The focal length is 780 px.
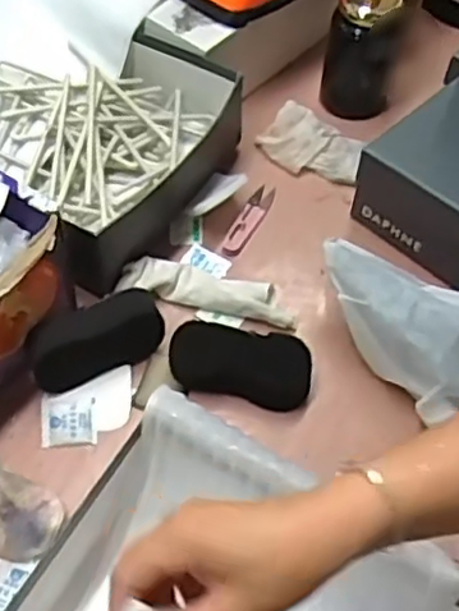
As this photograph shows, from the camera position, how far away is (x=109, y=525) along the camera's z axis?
0.639 m

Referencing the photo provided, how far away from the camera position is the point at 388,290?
680 millimetres

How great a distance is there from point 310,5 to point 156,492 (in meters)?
0.576

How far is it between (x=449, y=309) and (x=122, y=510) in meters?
0.322

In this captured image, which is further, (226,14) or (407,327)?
(226,14)

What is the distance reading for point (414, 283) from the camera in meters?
0.697

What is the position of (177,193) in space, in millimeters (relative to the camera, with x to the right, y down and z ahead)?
(-57, -121, 841)

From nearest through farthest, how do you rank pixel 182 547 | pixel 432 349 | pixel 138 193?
1. pixel 182 547
2. pixel 432 349
3. pixel 138 193

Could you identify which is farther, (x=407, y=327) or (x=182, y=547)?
(x=407, y=327)

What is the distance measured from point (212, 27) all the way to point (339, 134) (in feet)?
0.615

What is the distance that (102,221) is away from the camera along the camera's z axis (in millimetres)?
780

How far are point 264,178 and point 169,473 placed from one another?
36.4cm

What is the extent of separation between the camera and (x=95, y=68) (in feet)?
2.778

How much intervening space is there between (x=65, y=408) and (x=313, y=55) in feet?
1.859

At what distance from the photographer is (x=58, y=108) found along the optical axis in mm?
835

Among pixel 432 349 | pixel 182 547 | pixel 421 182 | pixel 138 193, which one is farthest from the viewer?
pixel 138 193

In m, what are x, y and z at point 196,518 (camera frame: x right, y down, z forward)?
(-0.017, 0.111, 0.405)

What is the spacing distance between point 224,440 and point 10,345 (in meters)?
0.218

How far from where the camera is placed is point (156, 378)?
2.342 feet

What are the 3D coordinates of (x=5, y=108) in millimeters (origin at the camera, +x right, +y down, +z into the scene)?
(-244, -216, 836)

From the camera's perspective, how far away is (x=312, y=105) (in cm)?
90.3

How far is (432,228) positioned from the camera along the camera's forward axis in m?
0.745

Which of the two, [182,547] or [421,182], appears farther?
[421,182]
